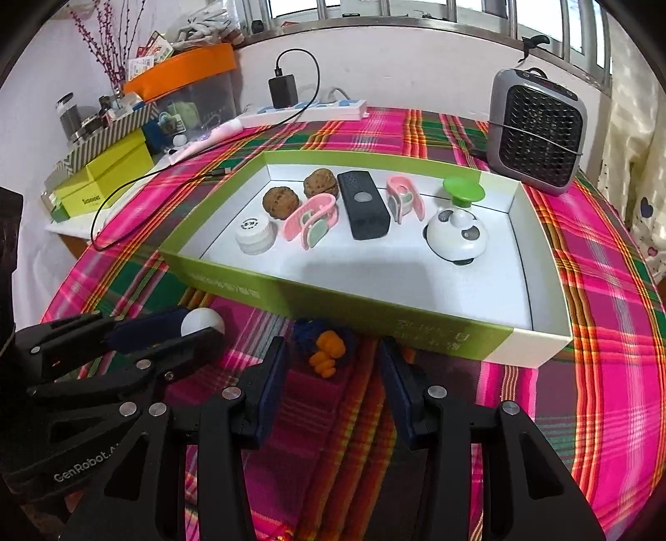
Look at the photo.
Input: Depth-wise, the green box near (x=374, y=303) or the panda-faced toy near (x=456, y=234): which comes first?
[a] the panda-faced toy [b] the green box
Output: b
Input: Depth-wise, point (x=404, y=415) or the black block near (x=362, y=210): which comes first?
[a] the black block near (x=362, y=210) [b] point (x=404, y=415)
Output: b
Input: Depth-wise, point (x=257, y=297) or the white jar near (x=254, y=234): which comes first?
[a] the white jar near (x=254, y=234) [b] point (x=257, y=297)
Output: b
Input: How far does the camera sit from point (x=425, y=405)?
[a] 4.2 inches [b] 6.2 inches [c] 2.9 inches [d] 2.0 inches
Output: c
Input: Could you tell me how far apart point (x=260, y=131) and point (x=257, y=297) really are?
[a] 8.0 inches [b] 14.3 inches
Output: b
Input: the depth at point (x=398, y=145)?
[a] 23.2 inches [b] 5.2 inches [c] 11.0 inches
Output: c
